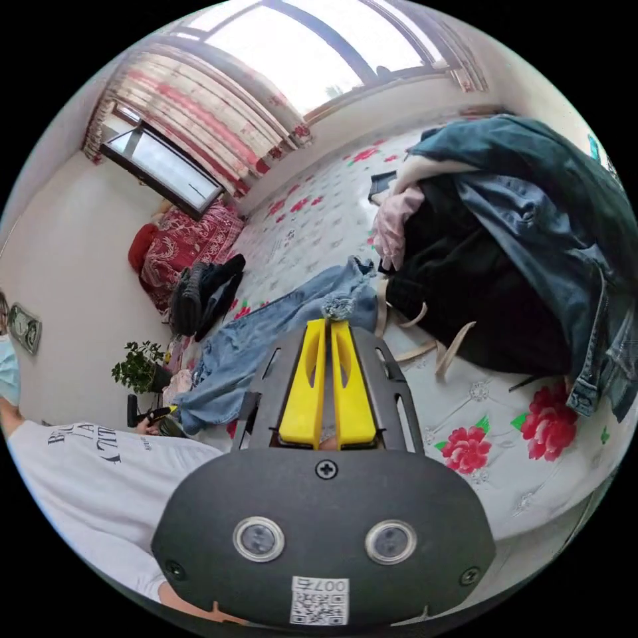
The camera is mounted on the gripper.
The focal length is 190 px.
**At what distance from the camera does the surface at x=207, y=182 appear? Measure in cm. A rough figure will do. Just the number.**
153

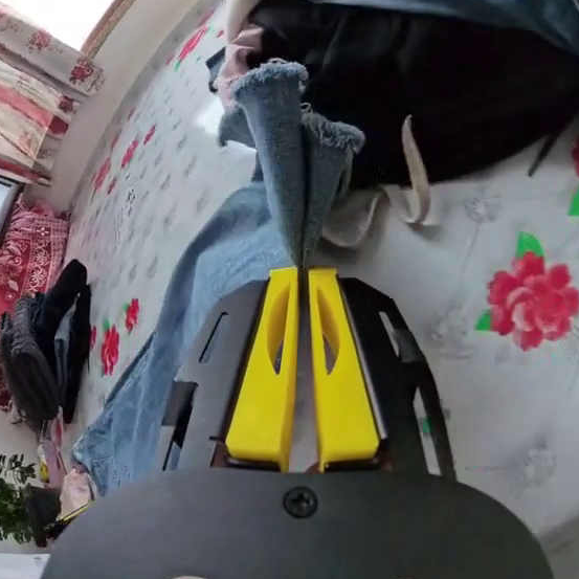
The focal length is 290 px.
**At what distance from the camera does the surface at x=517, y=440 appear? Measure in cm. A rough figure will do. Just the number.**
19

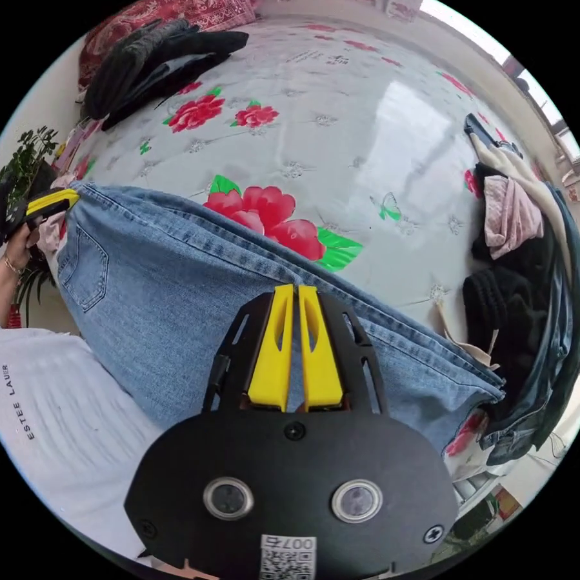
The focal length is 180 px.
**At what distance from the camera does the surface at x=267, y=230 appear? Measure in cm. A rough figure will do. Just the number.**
25

